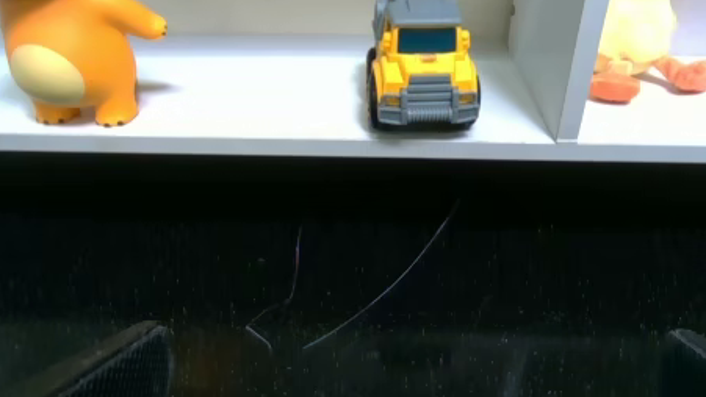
The spot at (x=526, y=39) lies at roughly 36 cm from the camera.
Along the camera's viewing axis, the spot at (x=374, y=322) is 30 cm out.
Measured from the camera, the farther of the spot at (x=327, y=316) and the spot at (x=684, y=375) is the spot at (x=327, y=316).
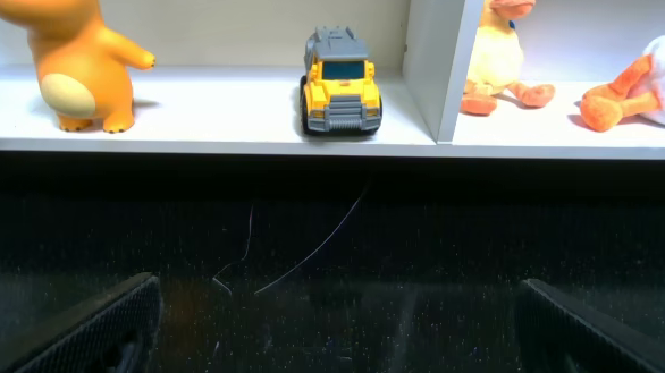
The spot at (x=198, y=133) lies at roughly 30 cm from the camera.
Along the camera's viewing axis, the spot at (x=525, y=95) is 35 cm out.
Measured from the camera, the farther of the spot at (x=149, y=120) and the spot at (x=92, y=297) is the spot at (x=149, y=120).
